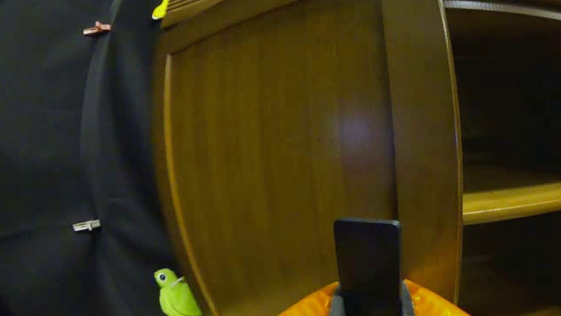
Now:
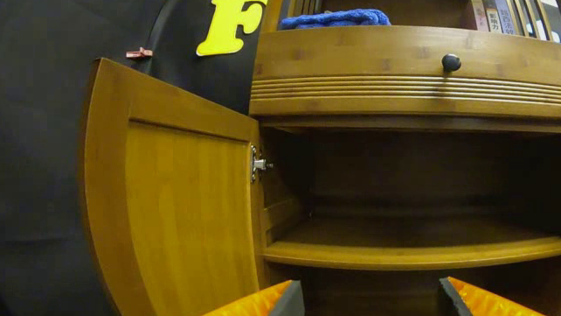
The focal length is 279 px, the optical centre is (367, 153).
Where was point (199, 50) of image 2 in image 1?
[155, 14]
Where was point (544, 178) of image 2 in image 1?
out of view
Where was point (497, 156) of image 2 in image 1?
[500, 92]
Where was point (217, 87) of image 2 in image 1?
hidden
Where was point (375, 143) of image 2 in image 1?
hidden
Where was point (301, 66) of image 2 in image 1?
out of view
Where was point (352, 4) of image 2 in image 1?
out of view
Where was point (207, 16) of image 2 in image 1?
out of view
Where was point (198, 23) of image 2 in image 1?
out of view
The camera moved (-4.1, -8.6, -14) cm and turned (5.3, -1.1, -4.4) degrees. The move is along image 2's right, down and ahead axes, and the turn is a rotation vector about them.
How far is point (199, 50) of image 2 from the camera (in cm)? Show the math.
In image 1: (155, 14)
Lens distortion: too large to triangulate
Estimated depth ≈ 79.8 cm
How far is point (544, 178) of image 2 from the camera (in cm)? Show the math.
In image 1: out of view, so can't triangulate
Estimated depth ≈ 53.6 cm
